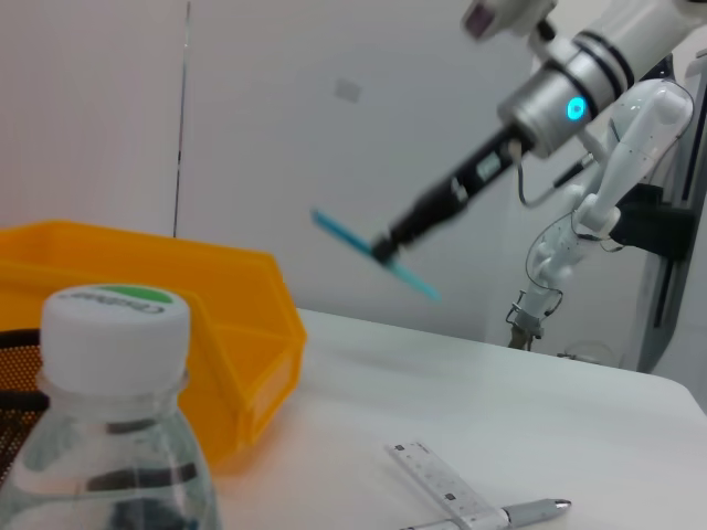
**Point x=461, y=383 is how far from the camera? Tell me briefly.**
Maybe 62.0cm.

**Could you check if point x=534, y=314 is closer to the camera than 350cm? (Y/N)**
Y

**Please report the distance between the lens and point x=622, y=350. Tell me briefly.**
That's 222.0cm.

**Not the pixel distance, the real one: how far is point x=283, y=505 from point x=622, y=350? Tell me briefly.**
About 205.7cm apart.

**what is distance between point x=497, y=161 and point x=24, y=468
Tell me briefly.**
It comes to 46.9cm.

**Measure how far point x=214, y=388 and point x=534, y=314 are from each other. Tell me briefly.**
About 166.9cm, straight-line.

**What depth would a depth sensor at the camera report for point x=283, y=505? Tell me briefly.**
Its depth is about 39.5cm.

